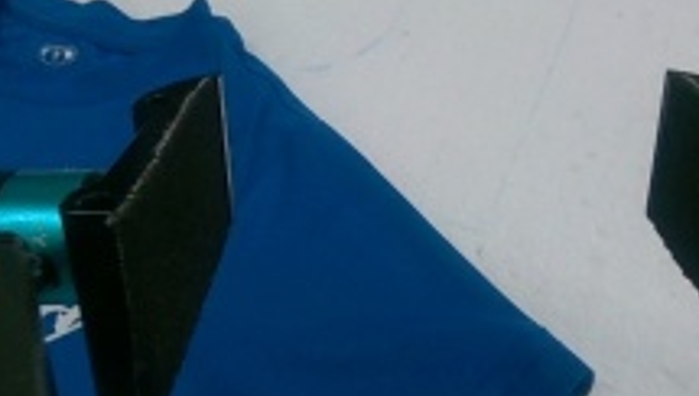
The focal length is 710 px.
the spot at pixel x=206, y=319 z distance from camera = 21.3 cm
the spot at pixel x=414, y=365 range from camera = 19.5 cm
the spot at pixel x=277, y=300 range from camera = 21.5 cm
nearer of the spot at pixel x=612, y=60 and the spot at pixel x=1, y=43 = The spot at pixel x=612, y=60
estimated depth of the spot at pixel x=261, y=339 = 20.7 cm
the spot at pixel x=417, y=212 observed depth = 22.7 cm
